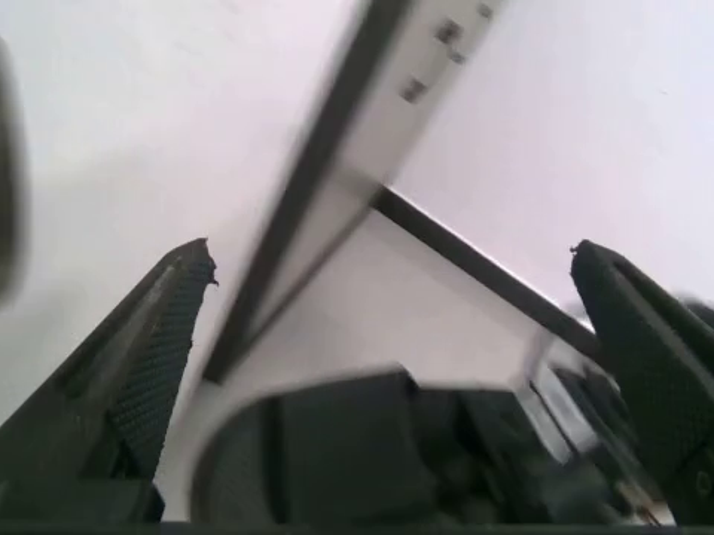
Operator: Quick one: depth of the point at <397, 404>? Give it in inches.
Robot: around 10.7 inches
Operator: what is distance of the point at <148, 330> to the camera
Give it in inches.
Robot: around 3.6 inches
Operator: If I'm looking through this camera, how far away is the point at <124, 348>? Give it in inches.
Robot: around 3.4 inches
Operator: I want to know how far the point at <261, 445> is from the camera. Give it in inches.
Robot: around 10.1 inches
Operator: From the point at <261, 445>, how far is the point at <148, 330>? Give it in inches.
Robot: around 7.3 inches
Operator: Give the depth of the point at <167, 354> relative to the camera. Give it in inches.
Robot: around 3.9 inches
